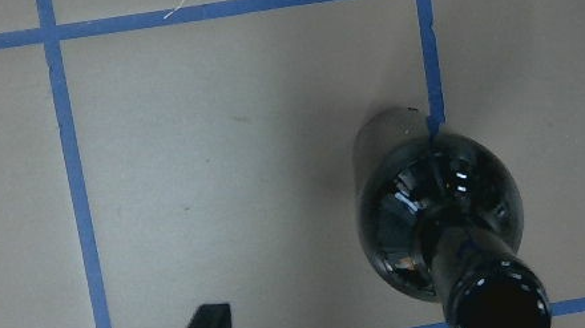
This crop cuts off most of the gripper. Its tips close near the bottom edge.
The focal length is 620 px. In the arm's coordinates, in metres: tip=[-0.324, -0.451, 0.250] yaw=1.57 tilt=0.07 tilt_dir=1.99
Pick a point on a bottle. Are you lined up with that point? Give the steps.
Bottle: at (439, 199)
Where the gripper would land: (386, 221)
Error right in the image ≈ 0.021 m
Error up in the image ≈ 0.010 m
Image right, in the arm's axes = (cos(yaw), sin(yaw)) = (cos(1.57), sin(1.57)) = (0.001, 1.000)
Image up, in the arm's axes = (-sin(yaw), cos(yaw)) = (-1.000, 0.001)
Move = error right × image right + error up × image up = 0.021 × (0.001, 1.000) + 0.010 × (-1.000, 0.001) = (-0.010, 0.021) m
New position = tip + move = (-0.324, -0.451) + (-0.010, 0.021) = (-0.334, -0.430) m
Length of the move = √((-0.010)² + 0.021²) = 0.023 m
Lined up (within 0.02 m)? 0.023 ≥ 0.02, so no
